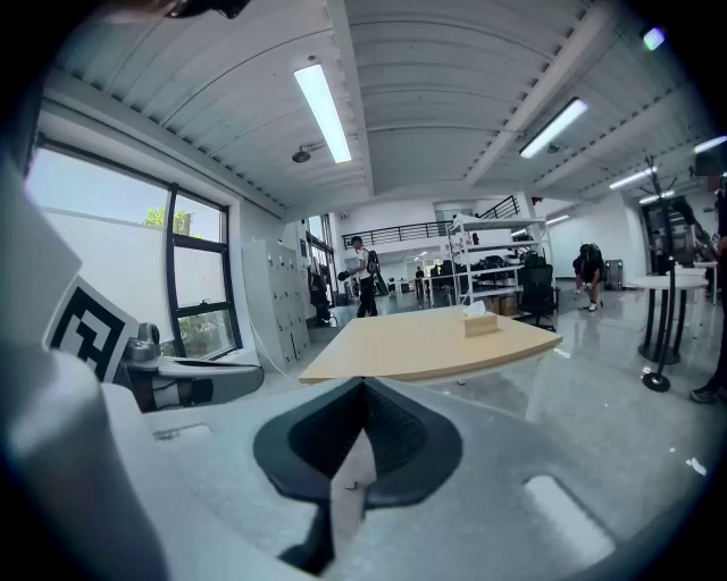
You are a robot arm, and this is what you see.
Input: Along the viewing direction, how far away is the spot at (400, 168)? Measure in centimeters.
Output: 238.8
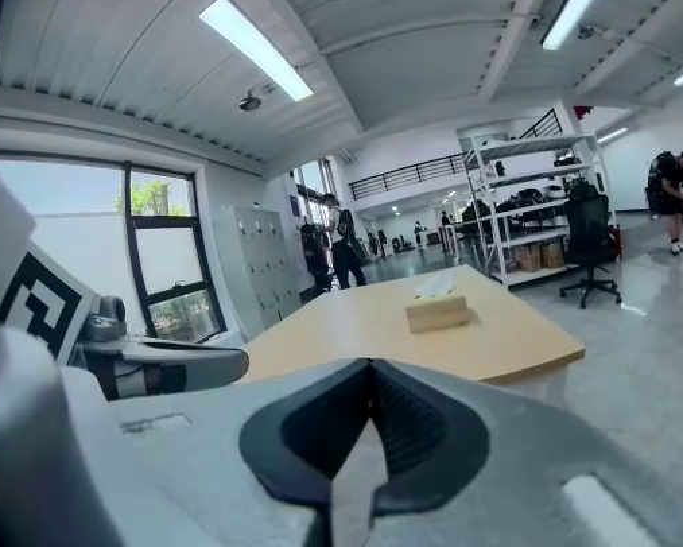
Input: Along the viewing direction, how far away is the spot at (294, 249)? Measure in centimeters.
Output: 380.1
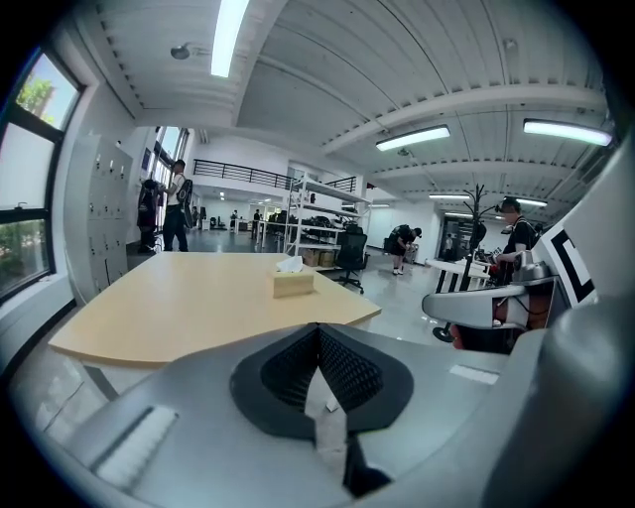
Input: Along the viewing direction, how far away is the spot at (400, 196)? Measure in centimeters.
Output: 472.2
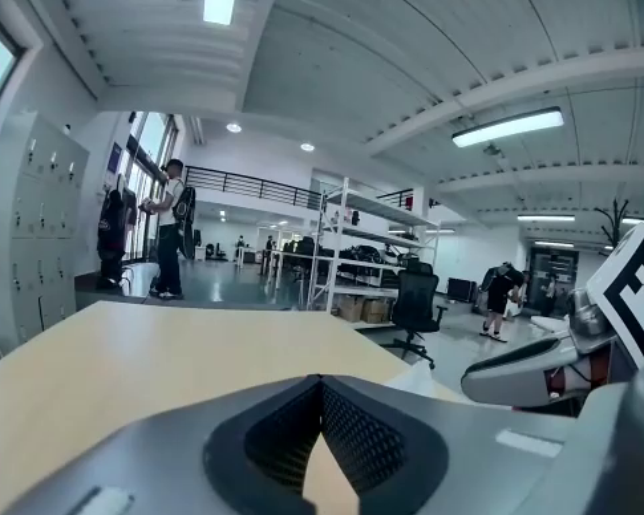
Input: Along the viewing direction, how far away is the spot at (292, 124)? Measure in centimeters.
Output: 236.9
